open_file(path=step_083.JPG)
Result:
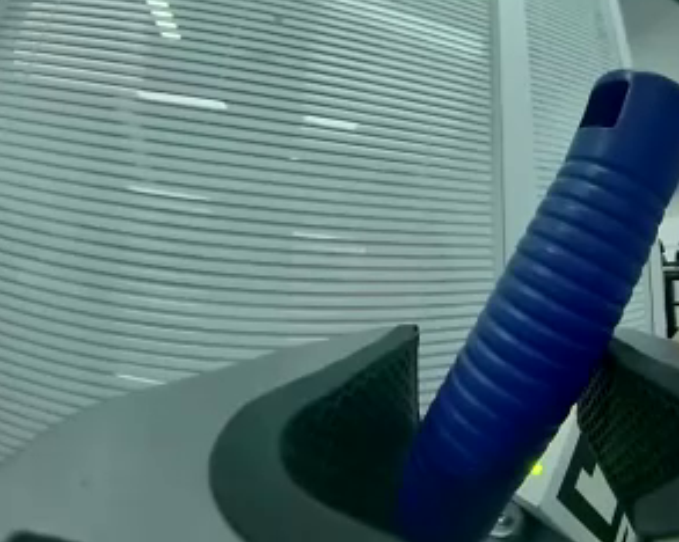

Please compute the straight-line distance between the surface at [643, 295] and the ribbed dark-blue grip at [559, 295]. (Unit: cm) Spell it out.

ninety-nine centimetres

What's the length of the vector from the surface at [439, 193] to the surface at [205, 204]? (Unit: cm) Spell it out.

forty-four centimetres

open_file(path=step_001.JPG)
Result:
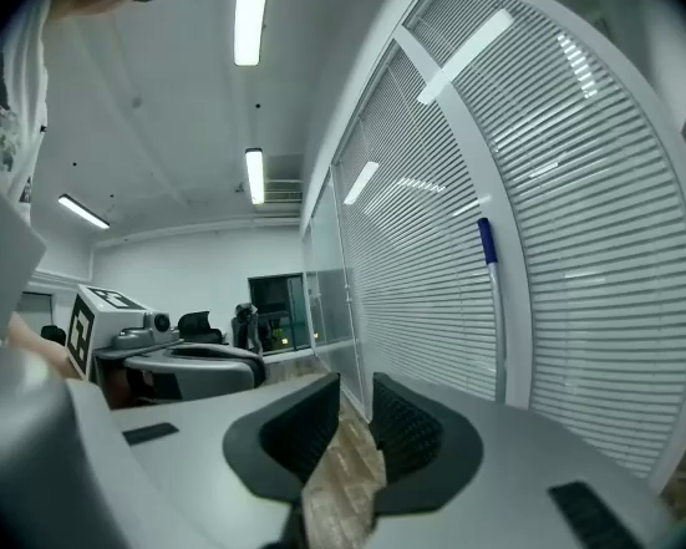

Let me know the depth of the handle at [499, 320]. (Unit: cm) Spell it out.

forty-one centimetres

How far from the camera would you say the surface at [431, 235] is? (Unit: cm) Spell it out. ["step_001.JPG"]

seventy centimetres

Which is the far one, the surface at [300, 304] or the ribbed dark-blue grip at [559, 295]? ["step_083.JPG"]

the surface at [300, 304]

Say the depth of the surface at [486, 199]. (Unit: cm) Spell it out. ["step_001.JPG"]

forty-six centimetres

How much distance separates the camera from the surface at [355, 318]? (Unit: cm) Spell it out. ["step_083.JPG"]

sixty-seven centimetres

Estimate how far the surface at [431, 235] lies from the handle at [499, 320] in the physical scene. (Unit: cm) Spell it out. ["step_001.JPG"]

forty-one centimetres

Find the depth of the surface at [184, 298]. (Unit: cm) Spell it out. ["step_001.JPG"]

three hundred forty-seven centimetres

